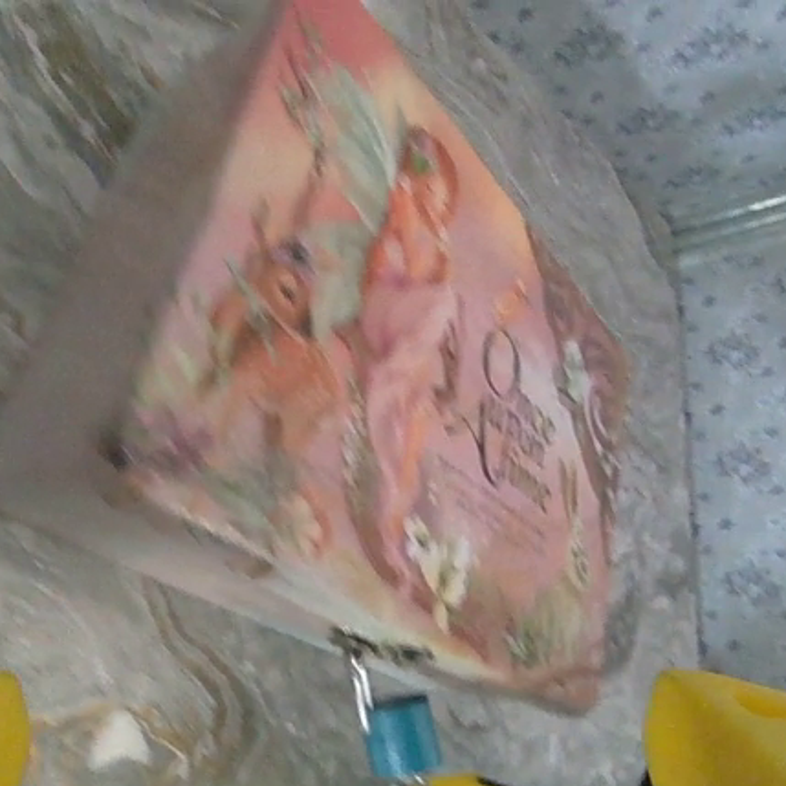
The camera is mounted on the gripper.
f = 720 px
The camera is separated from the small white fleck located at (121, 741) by 23 centimeters.
